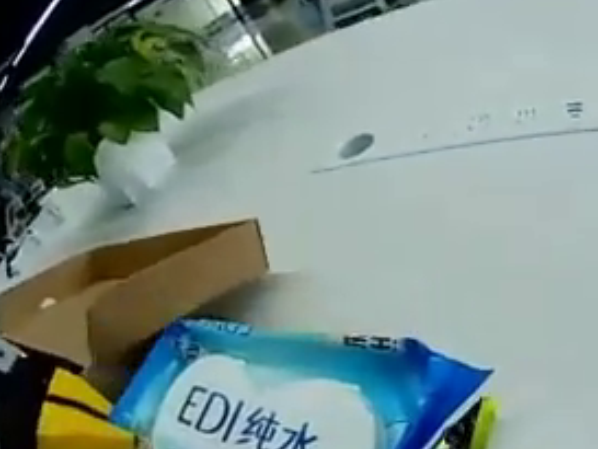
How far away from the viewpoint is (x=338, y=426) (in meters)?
0.14

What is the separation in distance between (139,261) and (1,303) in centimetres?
17.5

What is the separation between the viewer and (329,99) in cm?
61.9

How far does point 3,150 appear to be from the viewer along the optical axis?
0.68m

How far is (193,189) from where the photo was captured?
64.1 centimetres

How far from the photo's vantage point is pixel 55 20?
17.790 ft

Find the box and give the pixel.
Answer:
(112,294)

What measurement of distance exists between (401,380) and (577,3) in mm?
621

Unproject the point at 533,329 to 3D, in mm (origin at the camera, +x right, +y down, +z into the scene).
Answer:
(113, 49, 198)

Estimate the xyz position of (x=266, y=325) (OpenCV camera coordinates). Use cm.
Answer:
(-2.4, 6.9, 31.7)

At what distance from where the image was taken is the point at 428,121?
0.42m

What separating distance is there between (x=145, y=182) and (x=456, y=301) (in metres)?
0.63

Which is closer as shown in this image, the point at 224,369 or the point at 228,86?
the point at 224,369

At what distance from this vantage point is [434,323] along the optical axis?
0.775 ft

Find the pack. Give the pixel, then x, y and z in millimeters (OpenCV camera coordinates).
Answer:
(266, 447), at (-13, 76, 146)

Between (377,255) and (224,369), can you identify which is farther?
(377,255)

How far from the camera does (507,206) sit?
27.4 centimetres

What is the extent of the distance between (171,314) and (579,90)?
0.36 meters

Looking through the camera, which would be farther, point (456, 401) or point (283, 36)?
point (283, 36)
